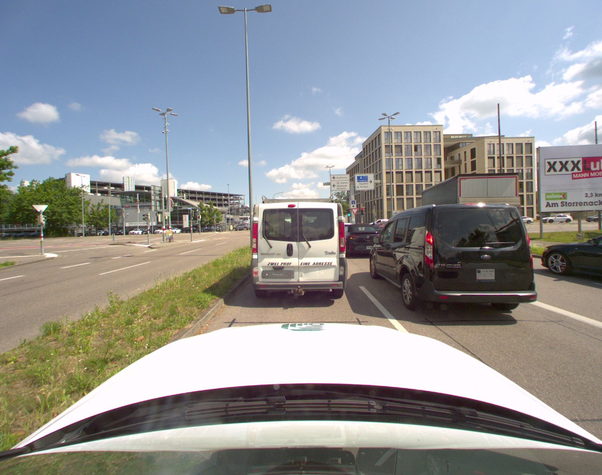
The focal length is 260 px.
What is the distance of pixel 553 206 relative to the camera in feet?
56.4

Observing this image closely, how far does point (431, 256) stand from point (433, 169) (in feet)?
250

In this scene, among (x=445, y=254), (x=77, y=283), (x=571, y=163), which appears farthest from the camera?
(x=571, y=163)

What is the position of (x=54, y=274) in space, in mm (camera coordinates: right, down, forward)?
(-9254, 1354, 9902)

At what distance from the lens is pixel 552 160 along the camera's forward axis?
1697 centimetres

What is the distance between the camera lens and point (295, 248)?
16.3ft

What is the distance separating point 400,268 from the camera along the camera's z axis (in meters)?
5.15

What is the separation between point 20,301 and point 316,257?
21.9 ft

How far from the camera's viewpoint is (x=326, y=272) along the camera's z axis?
5011 millimetres

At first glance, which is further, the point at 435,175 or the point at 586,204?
the point at 435,175

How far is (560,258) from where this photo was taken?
762 cm

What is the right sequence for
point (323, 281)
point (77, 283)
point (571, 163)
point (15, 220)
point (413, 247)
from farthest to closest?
point (15, 220) > point (571, 163) > point (77, 283) > point (323, 281) > point (413, 247)

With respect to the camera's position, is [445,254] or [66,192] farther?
[66,192]

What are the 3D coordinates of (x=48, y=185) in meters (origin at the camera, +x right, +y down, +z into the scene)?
(-52.09, -10.63, 53.49)

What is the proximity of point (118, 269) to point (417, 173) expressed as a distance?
7361 centimetres

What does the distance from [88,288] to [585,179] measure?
26.4 metres

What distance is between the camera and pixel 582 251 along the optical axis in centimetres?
705

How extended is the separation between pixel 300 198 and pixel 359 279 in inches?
131

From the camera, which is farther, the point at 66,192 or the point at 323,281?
the point at 66,192

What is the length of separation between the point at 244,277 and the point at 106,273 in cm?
580

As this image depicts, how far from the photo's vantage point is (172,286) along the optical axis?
19.8ft

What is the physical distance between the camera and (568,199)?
17151mm

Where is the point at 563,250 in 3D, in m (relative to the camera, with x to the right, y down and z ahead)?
(7.35, 0.35, 7.46)
